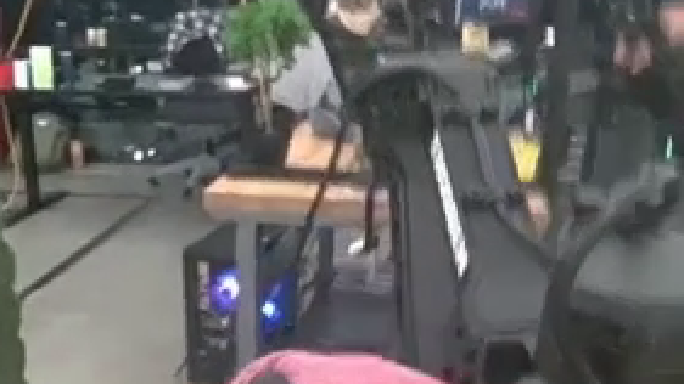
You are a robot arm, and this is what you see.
What is the distance between the camera and the surface at x=334, y=280, in m? Format: JSON -> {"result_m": 2.88}
Let me know the depth of the surface at x=98, y=193. Measure in m. Format: JSON -> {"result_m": 4.85}
Of the surface at x=71, y=336 and the surface at x=152, y=288, which sits deeper in the scene? Format: JSON -> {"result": "surface at x=152, y=288"}
What's the depth of the surface at x=490, y=15 in this frame, in m? Format: JSON -> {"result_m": 3.31}
Please estimate how far the surface at x=490, y=15 lies from the surface at x=83, y=176. Measure in m. Format: JSON -> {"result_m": 2.89}
In this picture, how far from the camera is the surface at x=147, y=183, in m? Format: JSON -> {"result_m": 4.99}
